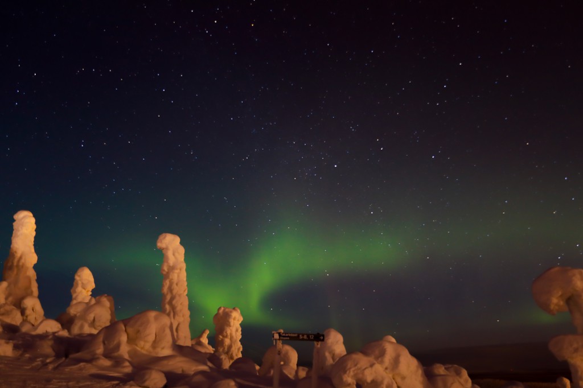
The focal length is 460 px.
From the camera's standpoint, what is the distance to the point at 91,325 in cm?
3033

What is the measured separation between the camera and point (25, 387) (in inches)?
591

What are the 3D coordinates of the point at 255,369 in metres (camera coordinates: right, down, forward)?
(-1.85, 9.15, 24.08)

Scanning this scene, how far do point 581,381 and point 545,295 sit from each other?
331 centimetres

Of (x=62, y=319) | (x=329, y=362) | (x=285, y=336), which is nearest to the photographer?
(x=285, y=336)

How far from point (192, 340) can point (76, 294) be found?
10.8 meters

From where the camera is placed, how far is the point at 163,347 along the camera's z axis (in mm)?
22781

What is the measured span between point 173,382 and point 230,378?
2.60m

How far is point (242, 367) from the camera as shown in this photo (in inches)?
923

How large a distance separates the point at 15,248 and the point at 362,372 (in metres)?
34.1

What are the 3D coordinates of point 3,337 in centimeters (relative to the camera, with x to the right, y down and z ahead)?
(-1629, 809, 2611)

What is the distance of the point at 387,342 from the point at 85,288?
31.8m

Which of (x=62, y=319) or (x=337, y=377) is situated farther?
(x=62, y=319)

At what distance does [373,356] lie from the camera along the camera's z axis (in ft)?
54.4

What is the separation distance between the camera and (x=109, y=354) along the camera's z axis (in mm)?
21562

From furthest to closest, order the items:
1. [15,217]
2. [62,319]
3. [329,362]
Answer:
[15,217]
[62,319]
[329,362]

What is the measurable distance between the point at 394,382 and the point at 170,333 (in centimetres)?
1184

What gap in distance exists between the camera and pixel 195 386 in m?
17.5

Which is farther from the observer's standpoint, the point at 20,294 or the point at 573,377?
the point at 20,294

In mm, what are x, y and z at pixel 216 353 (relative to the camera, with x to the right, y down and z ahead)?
(-4937, 10451, 30250)

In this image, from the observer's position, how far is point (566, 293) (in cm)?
1850

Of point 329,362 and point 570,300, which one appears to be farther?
point 329,362

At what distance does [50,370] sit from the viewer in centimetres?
1905
